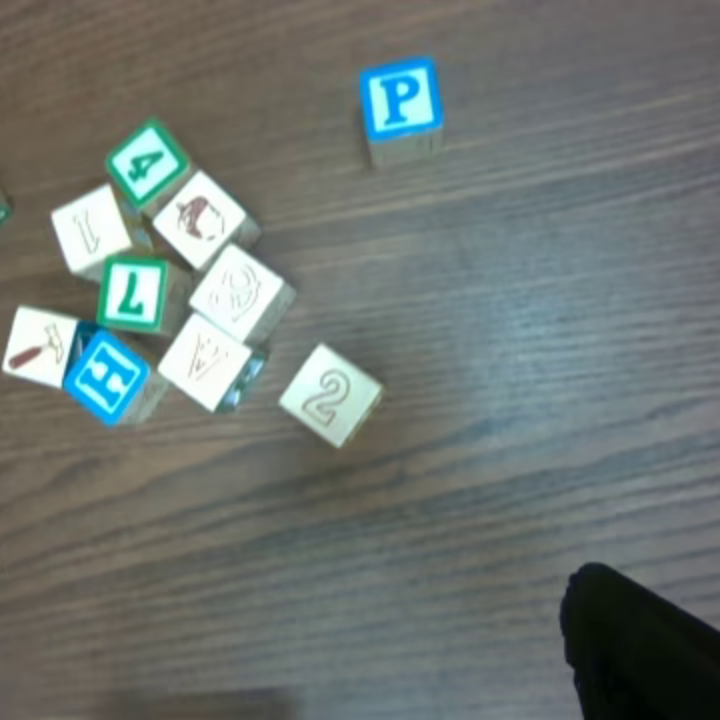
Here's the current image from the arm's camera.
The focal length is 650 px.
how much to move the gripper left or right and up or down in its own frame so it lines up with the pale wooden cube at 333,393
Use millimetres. 16 mm right / 46 mm down
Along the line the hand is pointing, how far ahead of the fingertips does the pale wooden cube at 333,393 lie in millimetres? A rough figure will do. 152 mm
